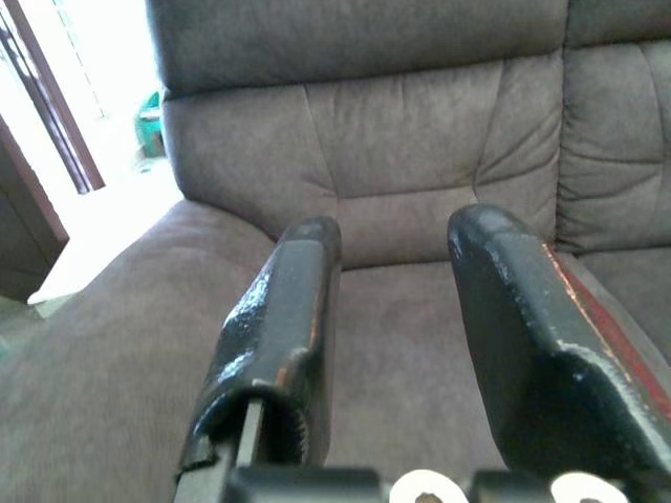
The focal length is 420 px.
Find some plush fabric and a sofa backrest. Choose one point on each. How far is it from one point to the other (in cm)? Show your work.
Plush fabric: pixel (215, 44), depth: about 66.9 cm
Sofa backrest: pixel (381, 115), depth: about 68.1 cm
Gap in the image plane: about 28.5 cm
Depth gap = 68.1 - 66.9 = 1.2 cm
Total distance = sqrt(gap in the image plane^2 + depth gap^2) = sqrt(28.5^2 + 1.2^2) = 28.5 cm
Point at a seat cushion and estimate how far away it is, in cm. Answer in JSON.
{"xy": [409, 413], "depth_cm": 45.3}
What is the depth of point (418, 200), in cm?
69.7
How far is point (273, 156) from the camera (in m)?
0.695
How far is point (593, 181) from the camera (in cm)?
68.7
